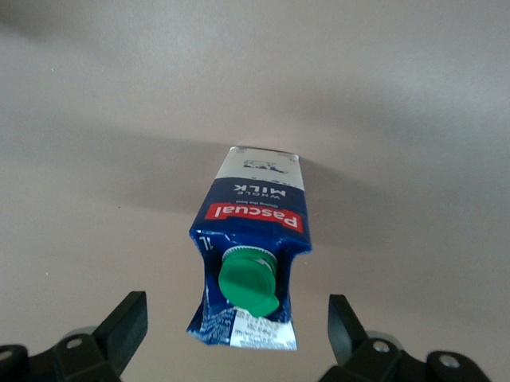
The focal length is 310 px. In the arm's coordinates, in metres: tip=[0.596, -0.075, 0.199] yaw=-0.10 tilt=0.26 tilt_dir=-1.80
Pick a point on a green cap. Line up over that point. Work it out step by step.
Green cap: at (249, 268)
Going straight down, the gripper lands at: (238, 309)
Gap right in the picture ≈ 0.007 m
Gap up in the picture ≈ 0.025 m
Picture right, in the arm's axes = (cos(yaw), sin(yaw)) = (cos(-0.10), sin(-0.10)) = (0.995, -0.100)
Picture up, in the arm's axes = (-sin(yaw), cos(yaw)) = (0.100, 0.995)
Move = gap right * picture right + gap up * picture up = 0.007 * (0.995, -0.100) + 0.025 * (0.100, 0.995) = (0.009, 0.024) m
Target = tip + move = (0.596, -0.075) + (0.009, 0.024) = (0.605, -0.051) m
Length of the move = sqrt(0.009^2 + 0.024^2) = 0.026 m
Lined up to begin with (within 0.02 m)? 0.026 >= 0.02, so no
